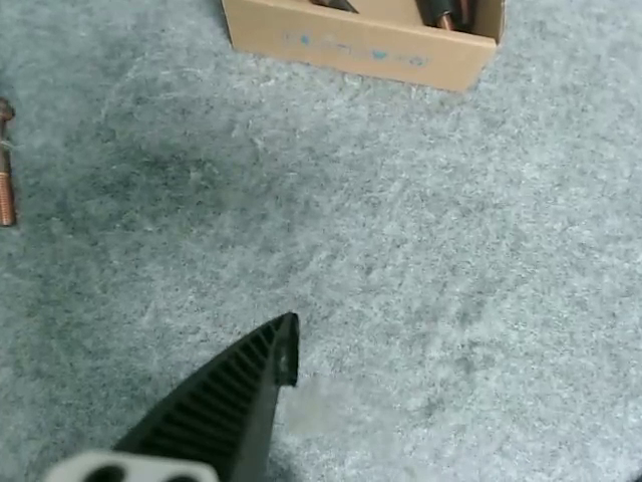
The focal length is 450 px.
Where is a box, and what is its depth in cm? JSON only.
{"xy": [361, 42], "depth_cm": 25.8}
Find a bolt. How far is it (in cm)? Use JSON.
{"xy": [6, 166], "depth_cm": 25.8}
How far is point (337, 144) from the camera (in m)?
0.28
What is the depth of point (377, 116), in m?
0.29
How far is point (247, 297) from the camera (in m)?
0.26
